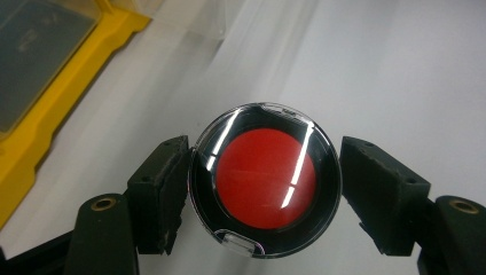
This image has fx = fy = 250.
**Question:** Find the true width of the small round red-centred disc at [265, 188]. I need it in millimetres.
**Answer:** That'd be about 35 millimetres.

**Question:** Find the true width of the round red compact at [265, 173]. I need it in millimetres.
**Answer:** That'd be about 53 millimetres.

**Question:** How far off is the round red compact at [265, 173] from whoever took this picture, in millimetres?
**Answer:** It's about 87 millimetres away.

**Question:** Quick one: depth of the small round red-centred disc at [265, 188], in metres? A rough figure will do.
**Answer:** It's about 0.09 metres away.

